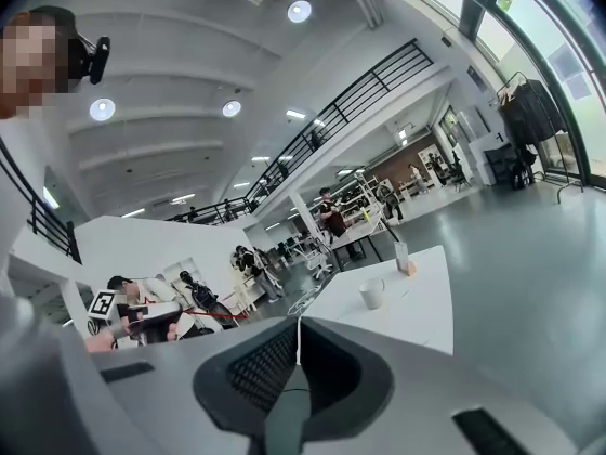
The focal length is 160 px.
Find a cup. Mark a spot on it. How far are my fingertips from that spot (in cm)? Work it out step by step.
Where the fingertips would meet: at (293, 316), depth ≈ 10.7 cm
Cup: at (372, 290), depth ≈ 56.9 cm
Forward = object depth − fingertip depth = 56.9 − 10.7 = 46.2 cm
Right of the fingertips ≈ 26.5 cm
Down from the fingertips ≈ 13.8 cm
Straight-line distance = √(forward² + right² + down²) = √(46.2² + 26.5² + 13.8²) = 55.0 cm
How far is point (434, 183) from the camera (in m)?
4.369
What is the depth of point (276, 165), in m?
6.107
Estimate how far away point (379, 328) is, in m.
0.474
